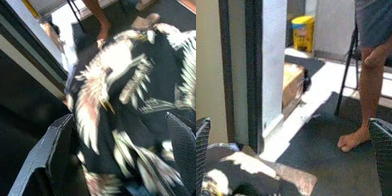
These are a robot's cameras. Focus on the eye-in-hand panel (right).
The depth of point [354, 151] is 129 centimetres.
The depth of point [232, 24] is 91 centimetres.
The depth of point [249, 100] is 109 centimetres.
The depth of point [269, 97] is 119 centimetres.
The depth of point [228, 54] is 90 centimetres.
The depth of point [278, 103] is 129 centimetres.
